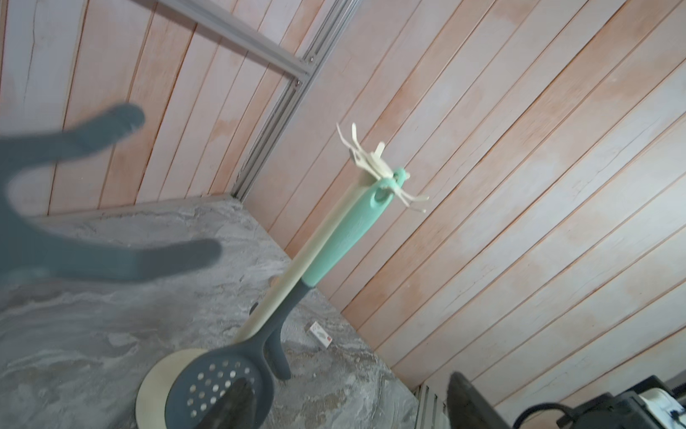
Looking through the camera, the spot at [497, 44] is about 590 mm away.
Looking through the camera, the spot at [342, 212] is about 225 mm away.
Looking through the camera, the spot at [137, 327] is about 416 mm away.
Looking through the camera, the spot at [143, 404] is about 353 mm away.
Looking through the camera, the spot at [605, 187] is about 549 mm away.
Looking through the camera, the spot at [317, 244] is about 239 mm away.
